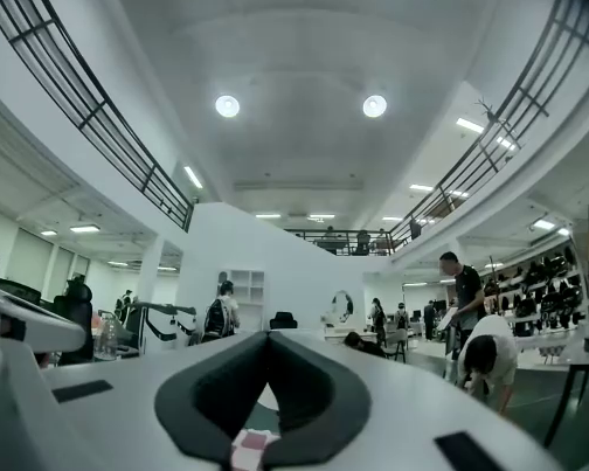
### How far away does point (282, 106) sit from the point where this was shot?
Approximately 13.3 ft.

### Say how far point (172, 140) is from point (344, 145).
Approximately 16.0 ft.

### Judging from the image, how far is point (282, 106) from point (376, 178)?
Approximately 13.6 ft.

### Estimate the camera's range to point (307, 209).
Approximately 27.9 ft.

